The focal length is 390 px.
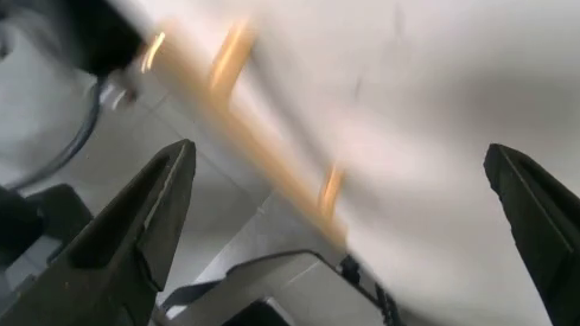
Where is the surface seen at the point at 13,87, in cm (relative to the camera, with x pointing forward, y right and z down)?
(62.1, -42.6, -11.7)

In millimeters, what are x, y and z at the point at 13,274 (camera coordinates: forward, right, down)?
(498, -342, 139)

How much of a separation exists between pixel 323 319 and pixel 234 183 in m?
0.47

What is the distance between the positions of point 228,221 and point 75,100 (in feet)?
1.54

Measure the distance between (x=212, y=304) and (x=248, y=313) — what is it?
7.5 centimetres

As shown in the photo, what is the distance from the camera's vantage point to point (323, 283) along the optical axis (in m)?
0.60

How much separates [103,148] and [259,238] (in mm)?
433

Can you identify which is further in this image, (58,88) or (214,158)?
(214,158)

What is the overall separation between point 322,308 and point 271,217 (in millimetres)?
442

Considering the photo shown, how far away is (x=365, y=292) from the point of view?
0.58 meters

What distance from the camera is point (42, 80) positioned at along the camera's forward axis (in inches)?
25.11

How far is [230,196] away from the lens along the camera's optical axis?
97.8 cm

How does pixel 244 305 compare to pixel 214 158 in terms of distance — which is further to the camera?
pixel 214 158

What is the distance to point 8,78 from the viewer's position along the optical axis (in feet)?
2.01

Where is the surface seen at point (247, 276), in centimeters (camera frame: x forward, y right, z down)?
(67.0, -7.3, 19.6)

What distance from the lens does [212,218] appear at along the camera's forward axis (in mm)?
983

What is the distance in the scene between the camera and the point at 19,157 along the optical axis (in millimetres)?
671

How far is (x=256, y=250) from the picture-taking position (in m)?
0.99

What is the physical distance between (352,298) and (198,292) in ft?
0.97

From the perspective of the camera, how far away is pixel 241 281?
2.194 ft
